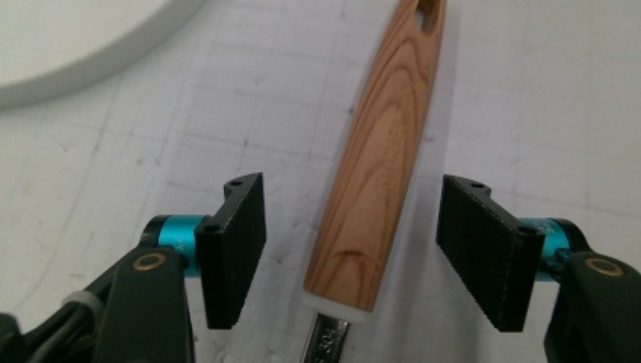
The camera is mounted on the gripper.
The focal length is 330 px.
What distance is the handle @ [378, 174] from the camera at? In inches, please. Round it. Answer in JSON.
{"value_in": 4}
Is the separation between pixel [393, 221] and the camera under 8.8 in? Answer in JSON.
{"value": true}
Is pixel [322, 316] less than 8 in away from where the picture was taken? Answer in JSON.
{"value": true}
